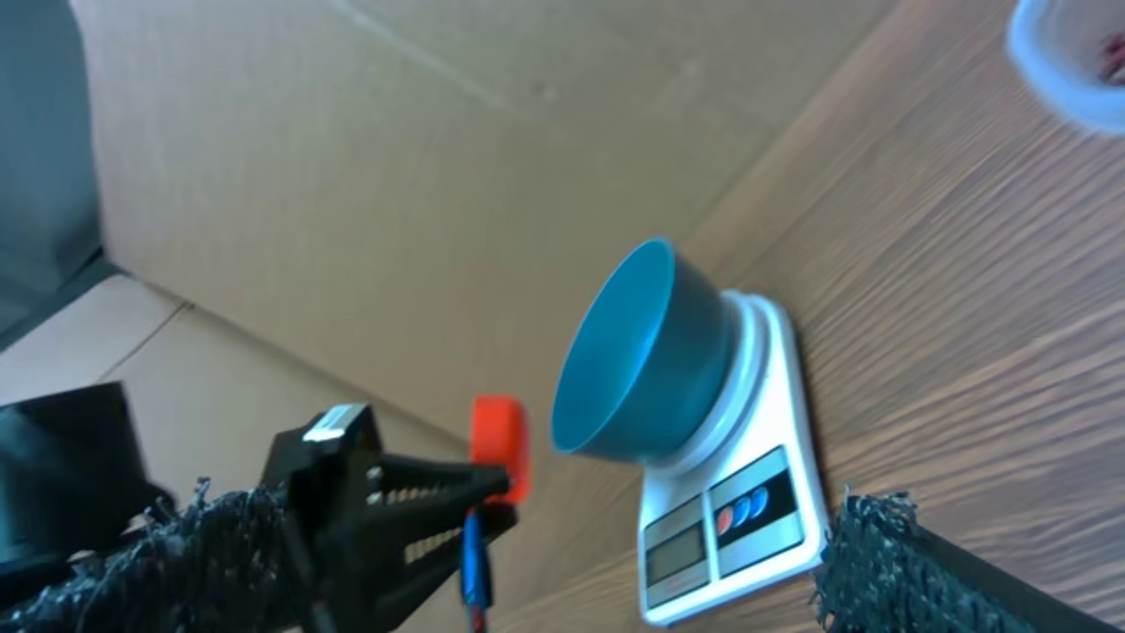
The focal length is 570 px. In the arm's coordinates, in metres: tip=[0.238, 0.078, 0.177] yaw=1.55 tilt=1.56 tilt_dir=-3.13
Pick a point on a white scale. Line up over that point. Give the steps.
White scale: pixel (732, 526)
Spot straight below the gripper: below the picture
Error right in the picture ≈ -0.109 m
Error up in the picture ≈ 0.170 m
Picture right, in the arm's axes = (cos(yaw), sin(yaw)) = (cos(1.55), sin(1.55)) = (0.021, 1.000)
Picture up, in the arm's axes = (-sin(yaw), cos(yaw)) = (-1.000, 0.021)
Move = error right * picture right + error up * picture up = -0.109 * (0.021, 1.000) + 0.170 * (-1.000, 0.021) = (-0.172, -0.105) m
Goal = tip + move = (0.238, 0.078) + (-0.172, -0.105) = (0.066, -0.027) m
Length of the move = sqrt((-0.172)^2 + (-0.105)^2) = 0.202 m
Lined up before the move (within 0.02 m)? 0.202 >= 0.02, so no
